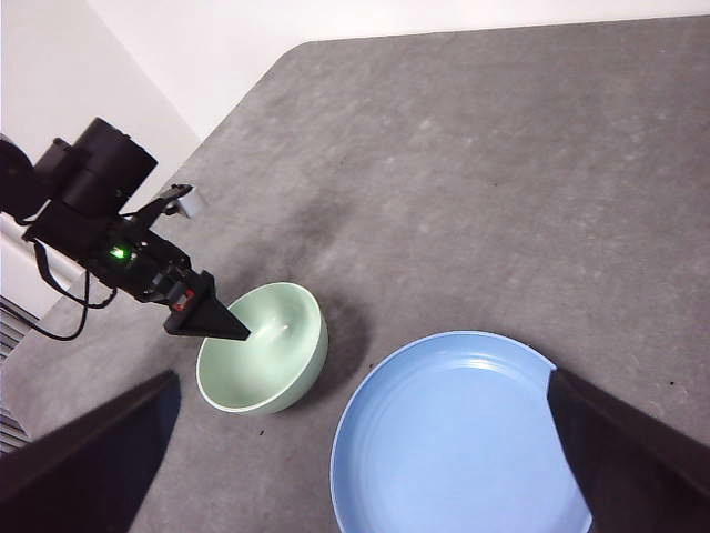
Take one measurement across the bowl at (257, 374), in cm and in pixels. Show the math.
Real span: about 13.4 cm
Opposite edges: (223, 410), (309, 293)
Span in the image = sqrt((309 - 223)^2 + (410 - 293)^2) = 145 px
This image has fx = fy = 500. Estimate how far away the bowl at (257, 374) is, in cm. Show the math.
Depth = focal length * real span / span in the image = 500 * 13.4 / 145 = 46.2 cm
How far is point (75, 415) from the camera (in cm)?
59.4
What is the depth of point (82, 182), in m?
0.395
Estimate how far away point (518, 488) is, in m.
0.357
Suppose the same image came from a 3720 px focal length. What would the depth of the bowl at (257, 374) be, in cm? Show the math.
Depth = focal length * real span / span in the image = 3720 * 13.4 / 145 = 343.8 cm
